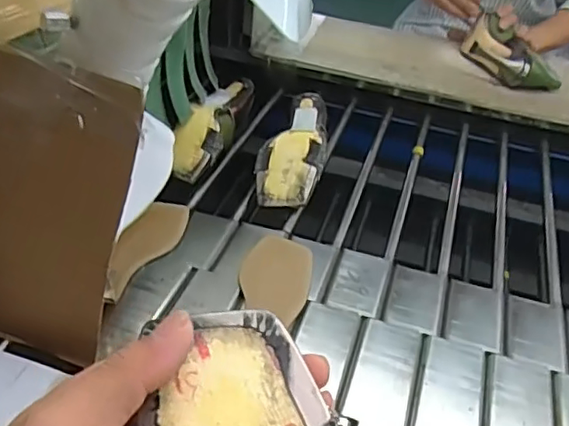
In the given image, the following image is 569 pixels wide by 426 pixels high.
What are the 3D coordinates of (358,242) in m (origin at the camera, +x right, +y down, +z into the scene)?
(0.131, 0.052, 1.054)

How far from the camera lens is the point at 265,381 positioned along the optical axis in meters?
0.24

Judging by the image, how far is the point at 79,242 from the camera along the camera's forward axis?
1.431 ft

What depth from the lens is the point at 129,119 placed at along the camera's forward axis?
0.41m

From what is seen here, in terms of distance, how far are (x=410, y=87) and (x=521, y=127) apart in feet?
0.67

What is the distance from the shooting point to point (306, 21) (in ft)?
2.82

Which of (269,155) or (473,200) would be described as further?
(473,200)

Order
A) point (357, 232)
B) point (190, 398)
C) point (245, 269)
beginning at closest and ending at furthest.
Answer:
1. point (190, 398)
2. point (245, 269)
3. point (357, 232)

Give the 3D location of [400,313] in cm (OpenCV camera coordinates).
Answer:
(12.3, 10.6, 63.0)

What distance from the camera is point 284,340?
0.25 metres

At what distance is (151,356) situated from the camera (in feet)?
0.73

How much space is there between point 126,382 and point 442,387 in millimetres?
414

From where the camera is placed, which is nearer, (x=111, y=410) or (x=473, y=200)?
(x=111, y=410)

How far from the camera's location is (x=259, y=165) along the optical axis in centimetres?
76.7

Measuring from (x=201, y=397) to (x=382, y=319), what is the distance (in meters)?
0.41

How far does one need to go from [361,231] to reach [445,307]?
17.44 inches

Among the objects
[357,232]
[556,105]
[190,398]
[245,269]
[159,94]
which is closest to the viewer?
[190,398]

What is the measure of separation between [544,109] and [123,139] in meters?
0.76

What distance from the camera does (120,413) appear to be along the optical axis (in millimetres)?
216

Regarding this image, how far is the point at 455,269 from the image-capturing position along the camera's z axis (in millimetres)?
1027

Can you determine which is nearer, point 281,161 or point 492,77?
point 281,161

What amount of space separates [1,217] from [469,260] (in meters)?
0.81

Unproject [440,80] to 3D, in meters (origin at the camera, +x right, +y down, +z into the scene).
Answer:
(0.262, -0.222, 1.001)
